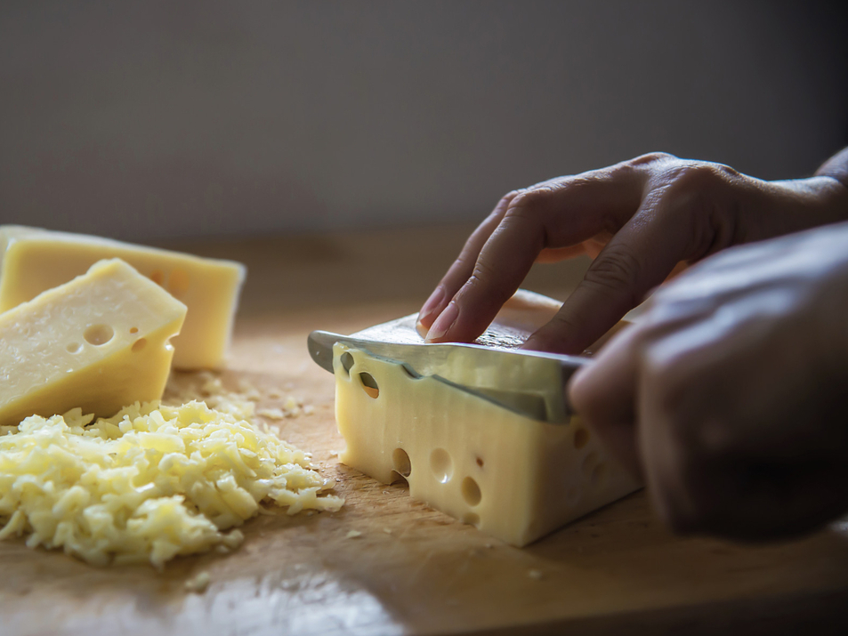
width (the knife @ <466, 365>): 2 centimeters.
